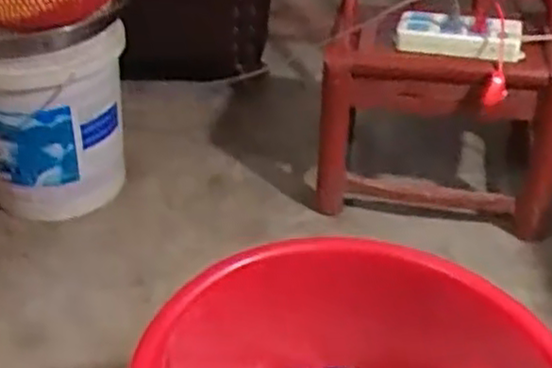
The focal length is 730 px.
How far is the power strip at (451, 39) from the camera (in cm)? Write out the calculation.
Edges: (395, 30), (522, 42)
Actual span ≈ 20.1 cm
Span in the image = √((522 - 395)² + (42 - 30)²) = 128 px
Distance = focal length × actual span / span in the image = 730 × 20.1 / 128 = 114.6 cm
